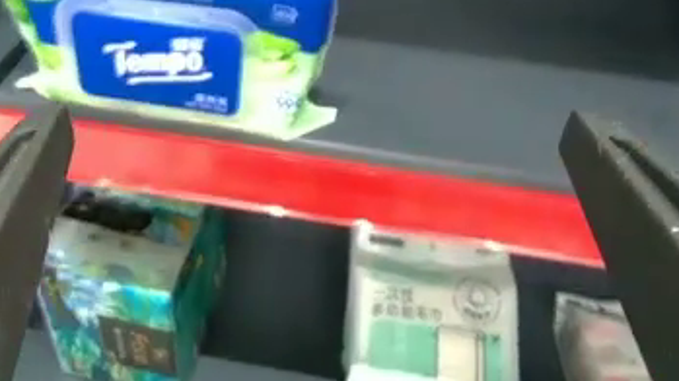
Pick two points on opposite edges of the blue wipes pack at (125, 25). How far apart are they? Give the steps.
True size ≈ 18.0 cm
Endpoints: (10, 12), (325, 49)
Apparent size = sqrt((325 - 10)^2 + (49 - 12)^2) = 317 px
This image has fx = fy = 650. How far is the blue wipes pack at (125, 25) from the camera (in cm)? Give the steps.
Distance = focal length * true size / apparent size = 650 * 18.0 / 317 = 36.9 cm
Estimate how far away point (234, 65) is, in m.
0.35
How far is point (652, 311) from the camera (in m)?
0.10
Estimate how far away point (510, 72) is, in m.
0.47
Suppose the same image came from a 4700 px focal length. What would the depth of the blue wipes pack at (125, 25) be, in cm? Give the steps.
Distance = focal length * true size / apparent size = 4700 * 18.0 / 317 = 266.9 cm
